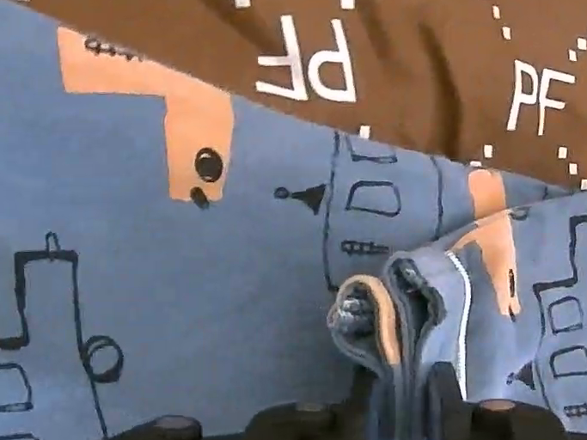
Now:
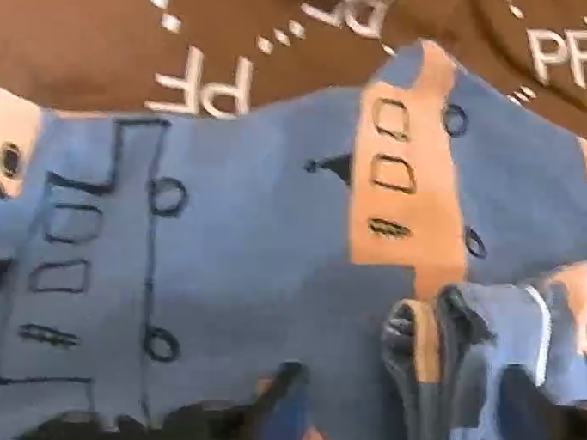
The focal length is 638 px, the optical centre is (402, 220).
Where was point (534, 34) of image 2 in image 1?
out of view
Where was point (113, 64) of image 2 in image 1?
out of view
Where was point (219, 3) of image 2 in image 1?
out of view
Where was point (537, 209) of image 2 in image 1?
out of view
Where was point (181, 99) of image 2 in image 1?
out of view
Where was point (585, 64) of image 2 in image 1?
out of view
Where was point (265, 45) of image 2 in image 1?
out of view
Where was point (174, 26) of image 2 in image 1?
out of view
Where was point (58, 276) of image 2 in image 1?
out of view
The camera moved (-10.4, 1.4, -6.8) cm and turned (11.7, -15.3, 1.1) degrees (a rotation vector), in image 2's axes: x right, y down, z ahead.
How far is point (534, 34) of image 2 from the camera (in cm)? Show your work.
Match in image 1: out of view, so can't triangulate
Depth by eye ≈ 26.0 cm
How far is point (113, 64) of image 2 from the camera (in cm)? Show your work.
Match in image 1: out of view, so can't triangulate
Depth by eye ≈ 17.4 cm
